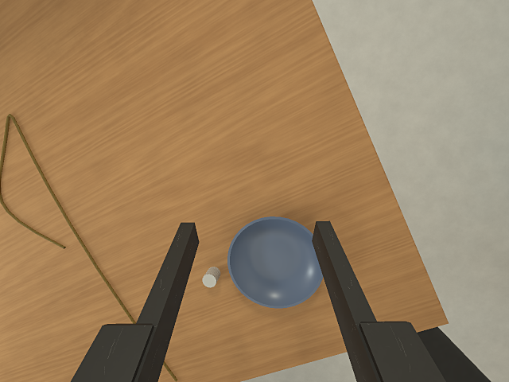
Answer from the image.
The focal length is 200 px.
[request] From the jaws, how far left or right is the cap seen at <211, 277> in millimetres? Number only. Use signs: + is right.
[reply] -55
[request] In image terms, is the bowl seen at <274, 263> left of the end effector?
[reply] nope
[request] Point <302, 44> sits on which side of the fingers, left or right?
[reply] right
